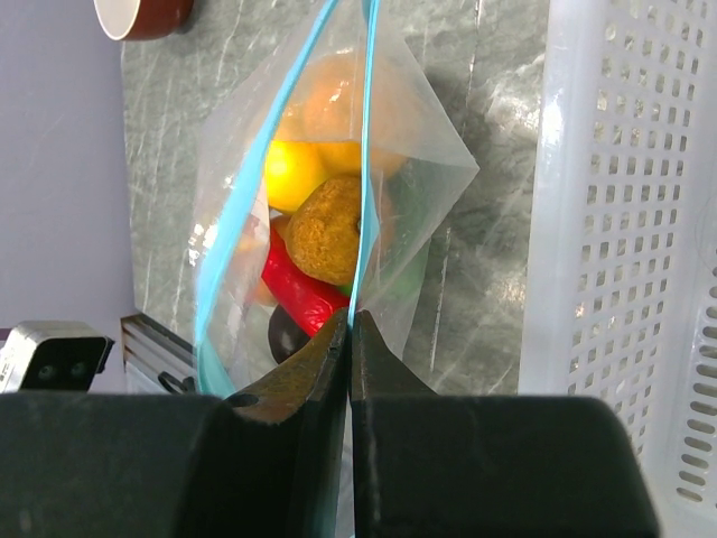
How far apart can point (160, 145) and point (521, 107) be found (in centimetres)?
43.8

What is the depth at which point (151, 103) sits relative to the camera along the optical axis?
52.4 centimetres

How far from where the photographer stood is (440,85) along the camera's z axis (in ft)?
0.916

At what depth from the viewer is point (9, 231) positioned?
1.765 ft

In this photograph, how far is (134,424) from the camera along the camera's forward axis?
0.033 m

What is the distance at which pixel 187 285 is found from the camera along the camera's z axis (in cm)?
53.2

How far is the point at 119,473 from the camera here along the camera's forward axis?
0.031m

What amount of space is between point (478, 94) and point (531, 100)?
3.3cm

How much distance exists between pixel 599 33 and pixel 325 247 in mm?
145

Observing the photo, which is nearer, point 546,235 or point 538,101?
point 546,235

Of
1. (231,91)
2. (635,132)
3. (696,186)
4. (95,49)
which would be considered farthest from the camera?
(95,49)

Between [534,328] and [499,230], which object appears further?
[499,230]

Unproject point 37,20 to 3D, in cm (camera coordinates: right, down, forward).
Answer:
(-39.1, -29.2, 51.7)

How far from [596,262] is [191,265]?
0.465 m

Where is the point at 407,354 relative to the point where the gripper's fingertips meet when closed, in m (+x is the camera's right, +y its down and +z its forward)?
(0.035, 0.047, 0.180)

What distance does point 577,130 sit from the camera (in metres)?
0.141

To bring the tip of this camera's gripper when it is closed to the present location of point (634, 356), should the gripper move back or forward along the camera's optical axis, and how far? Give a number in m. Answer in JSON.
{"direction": "forward", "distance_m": 0.045}

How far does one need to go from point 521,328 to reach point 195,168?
1.258ft

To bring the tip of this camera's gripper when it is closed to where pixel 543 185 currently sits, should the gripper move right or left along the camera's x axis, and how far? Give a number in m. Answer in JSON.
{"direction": "right", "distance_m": 0.064}

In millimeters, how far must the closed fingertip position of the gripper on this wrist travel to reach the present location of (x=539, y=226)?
71

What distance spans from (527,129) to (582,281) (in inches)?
4.90

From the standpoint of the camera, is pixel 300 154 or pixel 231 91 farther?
pixel 231 91

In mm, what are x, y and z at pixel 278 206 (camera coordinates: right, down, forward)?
(-57, -39, 285)

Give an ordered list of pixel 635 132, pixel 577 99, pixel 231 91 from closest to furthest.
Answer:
1. pixel 577 99
2. pixel 635 132
3. pixel 231 91

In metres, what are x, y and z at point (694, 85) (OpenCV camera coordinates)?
(0.137, -0.076, 0.182)

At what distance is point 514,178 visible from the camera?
0.846 feet

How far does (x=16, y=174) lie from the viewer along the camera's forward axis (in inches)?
20.95
